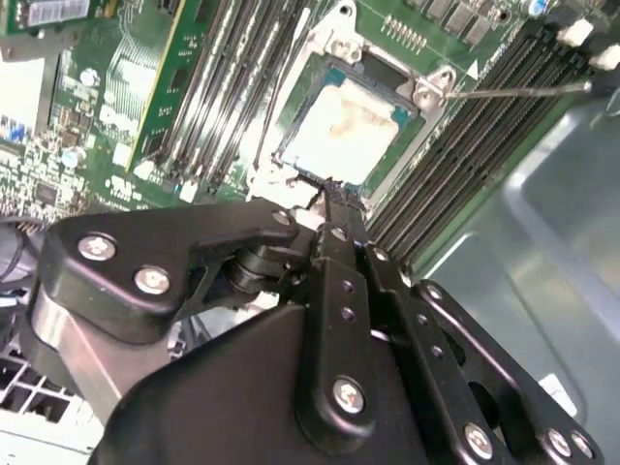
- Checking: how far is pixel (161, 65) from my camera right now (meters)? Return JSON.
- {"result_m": 0.148}
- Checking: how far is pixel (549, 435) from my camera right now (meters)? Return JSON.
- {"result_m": 0.080}
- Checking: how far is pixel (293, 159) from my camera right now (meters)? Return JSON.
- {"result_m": 0.198}
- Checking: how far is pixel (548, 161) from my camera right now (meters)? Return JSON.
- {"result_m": 0.193}
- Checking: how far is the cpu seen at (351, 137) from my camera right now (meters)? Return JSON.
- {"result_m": 0.189}
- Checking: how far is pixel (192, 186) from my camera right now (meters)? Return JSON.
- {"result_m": 0.198}
